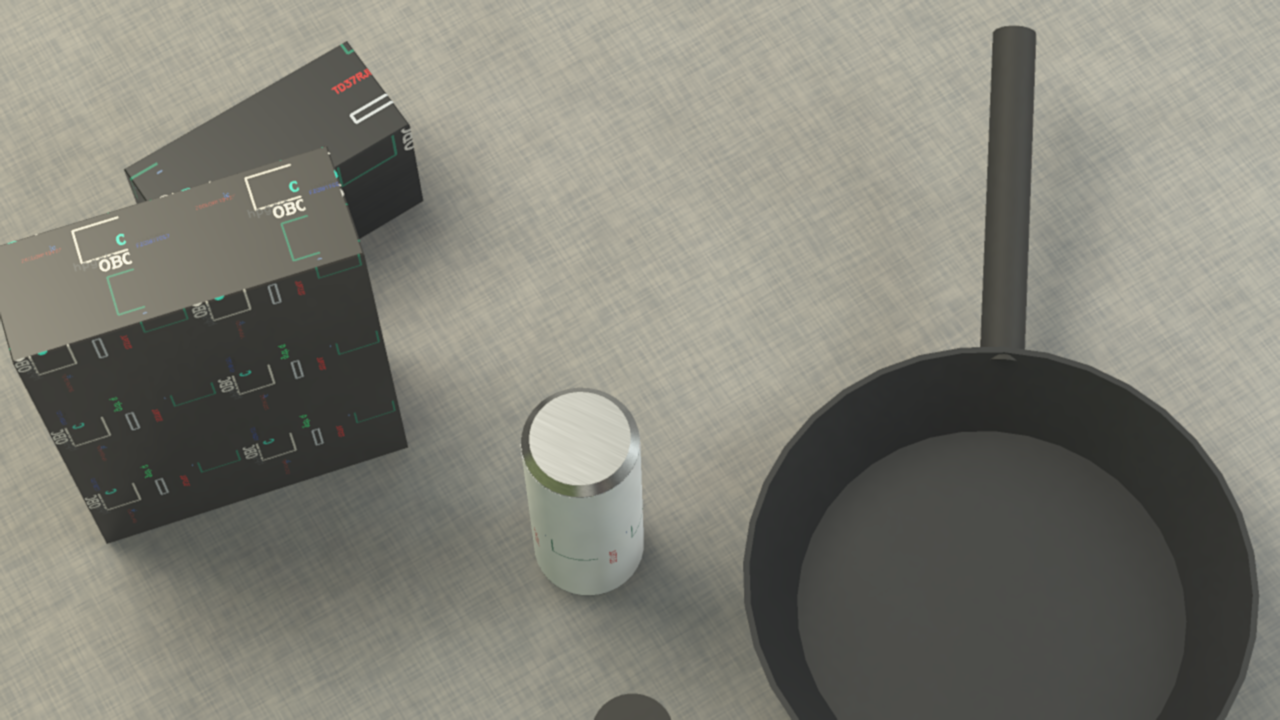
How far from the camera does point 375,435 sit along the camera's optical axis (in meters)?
1.348

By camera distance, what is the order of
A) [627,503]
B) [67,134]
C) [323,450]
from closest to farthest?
[627,503], [323,450], [67,134]

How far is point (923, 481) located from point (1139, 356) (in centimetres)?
13.1

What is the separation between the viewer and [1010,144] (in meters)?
1.369

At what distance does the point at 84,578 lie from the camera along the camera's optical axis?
134.8 cm

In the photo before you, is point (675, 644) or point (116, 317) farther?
point (675, 644)

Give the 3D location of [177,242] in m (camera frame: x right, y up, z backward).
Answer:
(-0.198, 0.050, -1.186)

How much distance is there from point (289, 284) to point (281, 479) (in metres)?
0.196

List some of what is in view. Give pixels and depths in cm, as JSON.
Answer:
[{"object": "can", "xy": [584, 490], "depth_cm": 122.1}]

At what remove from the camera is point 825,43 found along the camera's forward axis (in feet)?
4.820

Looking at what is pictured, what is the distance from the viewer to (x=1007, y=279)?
1.352 m

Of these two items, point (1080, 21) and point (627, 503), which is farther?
point (1080, 21)

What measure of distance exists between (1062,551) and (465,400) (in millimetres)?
303

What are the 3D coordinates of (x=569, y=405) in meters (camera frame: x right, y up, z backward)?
(-0.031, -0.020, -1.236)

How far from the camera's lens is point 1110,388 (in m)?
1.337

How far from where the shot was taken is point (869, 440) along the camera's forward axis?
53.33 inches

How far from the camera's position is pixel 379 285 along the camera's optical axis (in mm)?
1412

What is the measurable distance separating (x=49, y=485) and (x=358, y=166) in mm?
219
